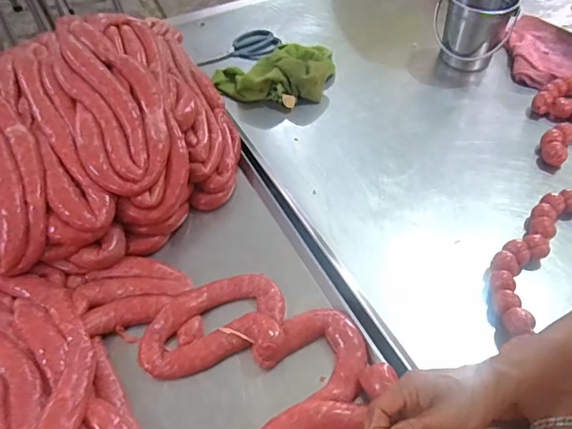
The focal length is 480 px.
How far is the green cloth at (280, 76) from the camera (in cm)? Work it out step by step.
Edges: (215, 88), (334, 62)
Real size ~ 23.7 cm
Apparent size = sqrt((334 - 215)**2 + (88 - 62)**2) = 122 px
Depth = focal length * real size / apparent size = 480 * 23.7 / 122 = 93.2 cm
